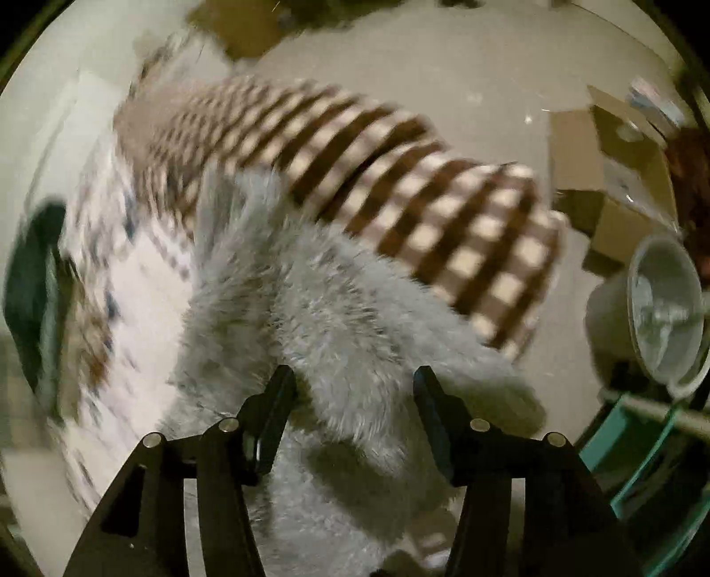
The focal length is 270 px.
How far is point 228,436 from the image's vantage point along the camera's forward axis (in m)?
0.073

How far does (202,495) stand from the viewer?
49mm

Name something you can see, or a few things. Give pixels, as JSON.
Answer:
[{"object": "brown checked blanket", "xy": [400, 191]}, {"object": "fan", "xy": [666, 311]}, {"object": "pants", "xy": [320, 311]}]
